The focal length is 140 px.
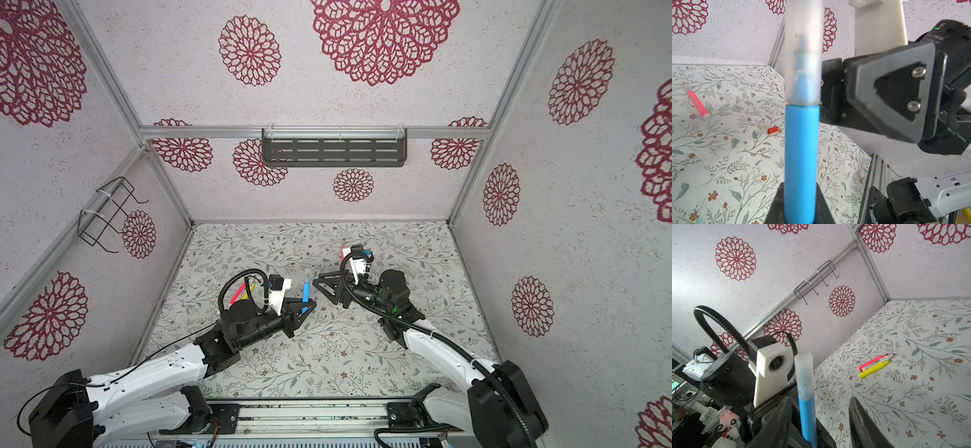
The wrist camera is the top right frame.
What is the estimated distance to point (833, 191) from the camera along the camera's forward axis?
1.323 feet

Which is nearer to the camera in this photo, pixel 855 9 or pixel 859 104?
pixel 859 104

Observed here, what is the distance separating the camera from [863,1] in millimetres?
129

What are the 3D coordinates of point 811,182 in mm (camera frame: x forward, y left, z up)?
(63, 5, -31)

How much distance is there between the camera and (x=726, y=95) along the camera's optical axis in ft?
1.373

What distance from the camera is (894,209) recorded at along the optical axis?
0.347m

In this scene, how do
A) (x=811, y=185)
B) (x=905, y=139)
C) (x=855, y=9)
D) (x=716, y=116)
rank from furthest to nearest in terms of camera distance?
(x=716, y=116), (x=855, y=9), (x=905, y=139), (x=811, y=185)

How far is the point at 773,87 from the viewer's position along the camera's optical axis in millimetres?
623

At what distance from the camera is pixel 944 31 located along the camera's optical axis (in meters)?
0.169

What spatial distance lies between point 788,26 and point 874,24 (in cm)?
11.6

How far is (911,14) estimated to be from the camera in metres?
0.536

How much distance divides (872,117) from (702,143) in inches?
14.44

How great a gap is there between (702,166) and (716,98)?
218 mm

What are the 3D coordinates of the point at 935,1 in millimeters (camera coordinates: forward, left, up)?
(506, -364, 336)

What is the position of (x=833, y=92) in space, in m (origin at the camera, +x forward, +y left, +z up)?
(0.145, -0.011, 0.019)

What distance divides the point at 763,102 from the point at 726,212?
34.9cm

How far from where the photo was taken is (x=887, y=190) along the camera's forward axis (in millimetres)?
383

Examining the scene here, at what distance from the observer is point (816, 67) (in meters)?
0.055

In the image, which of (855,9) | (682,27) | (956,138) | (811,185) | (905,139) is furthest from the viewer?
(682,27)

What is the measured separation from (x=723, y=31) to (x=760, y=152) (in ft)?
1.603

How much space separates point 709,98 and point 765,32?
0.443 meters

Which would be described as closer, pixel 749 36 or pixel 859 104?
pixel 859 104

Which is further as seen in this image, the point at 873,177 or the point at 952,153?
the point at 873,177
